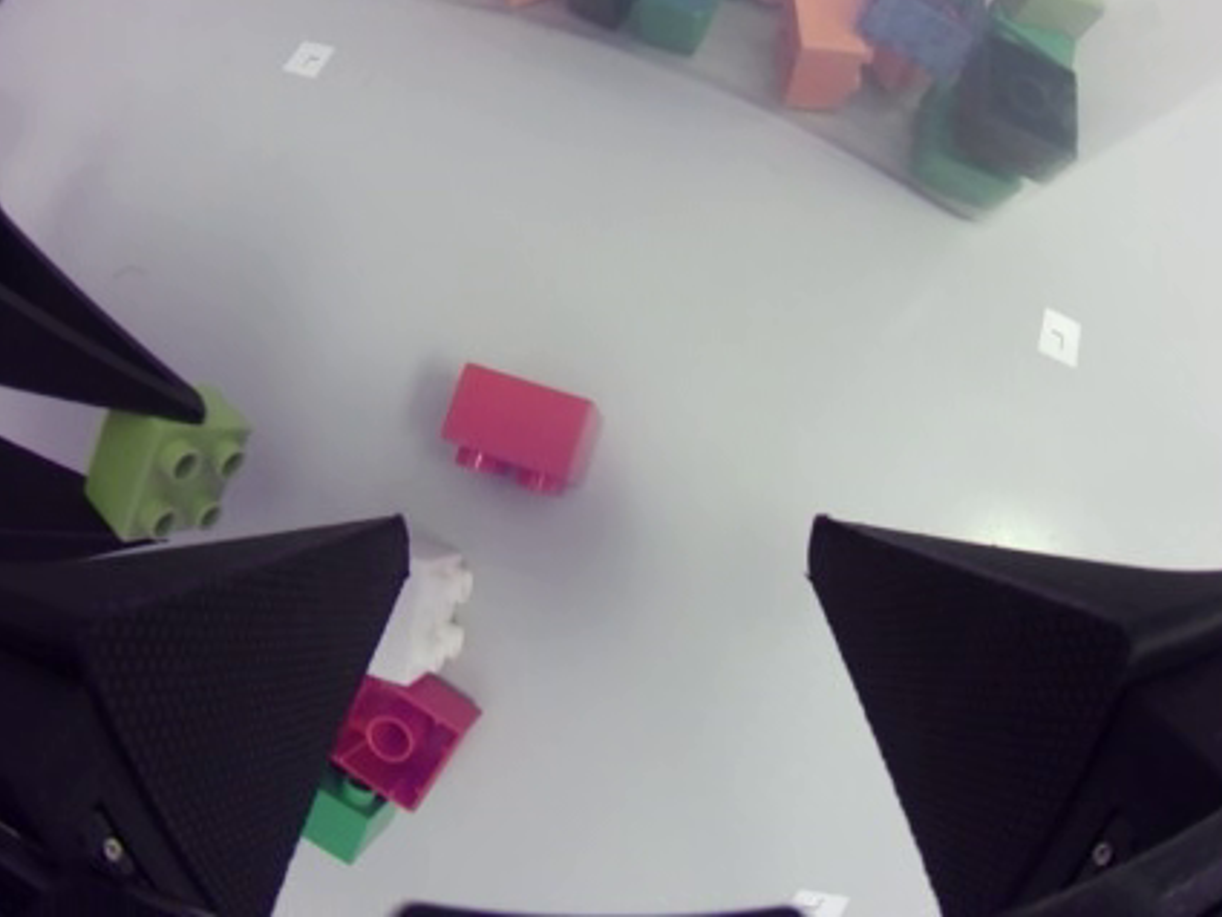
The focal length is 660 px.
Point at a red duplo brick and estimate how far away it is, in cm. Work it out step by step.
Pixel: (520, 422)
Edge pixels: (449, 409), (589, 453)
Size in pixels = sqrt((589 - 449)^2 + (453 - 409)^2) = 147 px
Actual size: about 3.4 cm
Distance = focal length * actual size / size in pixels = 660 * 3.4 / 147 = 15.3 cm
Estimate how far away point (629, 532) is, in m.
0.170
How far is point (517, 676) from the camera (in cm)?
16.3
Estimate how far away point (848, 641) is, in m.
0.090
